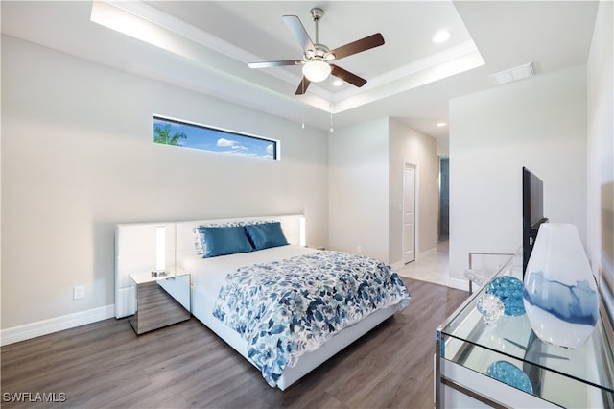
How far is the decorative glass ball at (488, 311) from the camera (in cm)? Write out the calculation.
Endpoints: (490, 294), (491, 324)
Real span ~ 15.9 cm
Span in the image = sqrt((491 - 490)**2 + (324 - 294)**2) = 30 px
Focal length ~ 250 px
Distance = focal length * real span / span in the image = 250 * 15.9 / 30 = 132.5 cm
